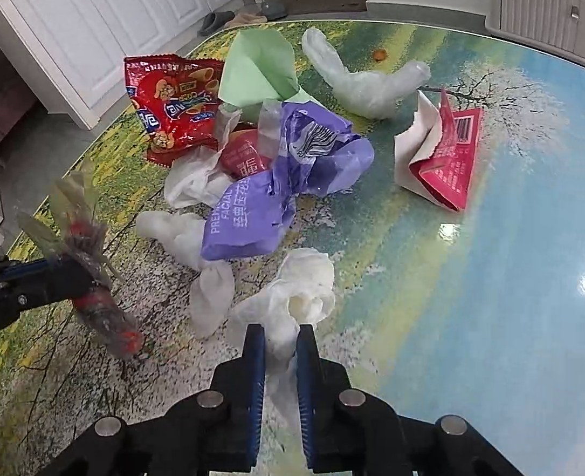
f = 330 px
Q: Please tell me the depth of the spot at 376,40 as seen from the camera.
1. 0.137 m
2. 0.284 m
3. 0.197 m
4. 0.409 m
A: 2
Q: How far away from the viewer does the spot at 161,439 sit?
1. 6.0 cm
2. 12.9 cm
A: 1
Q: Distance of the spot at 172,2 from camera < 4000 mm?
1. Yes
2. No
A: 1
